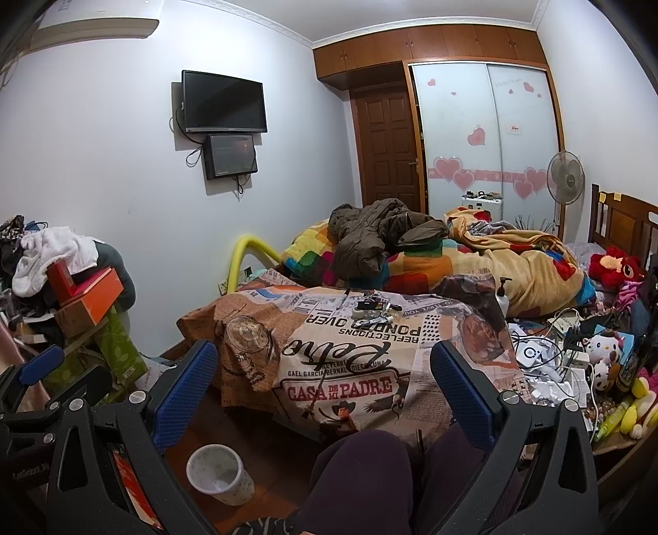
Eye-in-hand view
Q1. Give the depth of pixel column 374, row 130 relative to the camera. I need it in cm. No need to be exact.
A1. Maybe 281 cm.

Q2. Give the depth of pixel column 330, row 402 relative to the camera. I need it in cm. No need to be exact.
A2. Maybe 53 cm.

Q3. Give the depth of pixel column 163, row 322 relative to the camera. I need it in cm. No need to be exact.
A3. Maybe 124 cm.

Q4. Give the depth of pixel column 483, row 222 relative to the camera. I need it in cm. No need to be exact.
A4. Maybe 96 cm.

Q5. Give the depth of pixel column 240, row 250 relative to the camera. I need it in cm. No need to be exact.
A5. Maybe 165 cm.

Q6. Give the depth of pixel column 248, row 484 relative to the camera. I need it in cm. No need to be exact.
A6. Maybe 55 cm.

